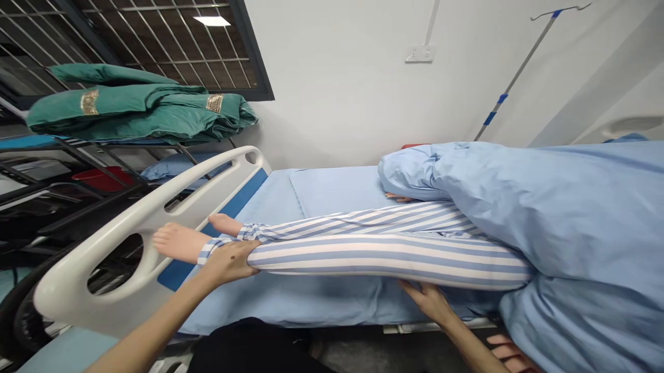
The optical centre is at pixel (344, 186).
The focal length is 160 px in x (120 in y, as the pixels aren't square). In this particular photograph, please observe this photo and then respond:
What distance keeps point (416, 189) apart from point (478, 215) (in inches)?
10.28

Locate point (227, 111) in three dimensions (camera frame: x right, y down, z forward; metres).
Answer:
(-0.710, -0.605, 0.978)

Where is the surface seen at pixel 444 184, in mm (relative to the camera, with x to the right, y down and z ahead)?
(305, -12, 493)

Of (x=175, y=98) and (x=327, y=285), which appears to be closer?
(x=327, y=285)

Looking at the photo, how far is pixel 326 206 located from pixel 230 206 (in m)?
0.397

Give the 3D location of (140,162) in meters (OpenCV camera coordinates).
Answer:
(-1.857, -0.301, 1.467)

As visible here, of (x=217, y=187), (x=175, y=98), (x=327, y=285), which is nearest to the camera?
(x=327, y=285)

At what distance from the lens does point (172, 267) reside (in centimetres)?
41.5

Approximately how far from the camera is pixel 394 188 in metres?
0.727

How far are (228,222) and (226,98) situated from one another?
1.035m

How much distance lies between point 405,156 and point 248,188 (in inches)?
29.77

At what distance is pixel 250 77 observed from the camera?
3.757 feet

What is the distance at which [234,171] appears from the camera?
703mm

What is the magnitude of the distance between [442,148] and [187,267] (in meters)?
0.950

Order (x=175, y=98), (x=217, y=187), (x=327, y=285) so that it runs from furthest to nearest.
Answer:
1. (x=175, y=98)
2. (x=217, y=187)
3. (x=327, y=285)

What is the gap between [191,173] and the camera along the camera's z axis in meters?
0.501

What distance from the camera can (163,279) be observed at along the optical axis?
403mm

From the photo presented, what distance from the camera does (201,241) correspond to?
0.373 meters

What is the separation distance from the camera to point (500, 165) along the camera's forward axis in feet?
1.323

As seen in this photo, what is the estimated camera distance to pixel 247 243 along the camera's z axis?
1.138ft

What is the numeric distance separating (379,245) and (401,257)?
0.153 feet
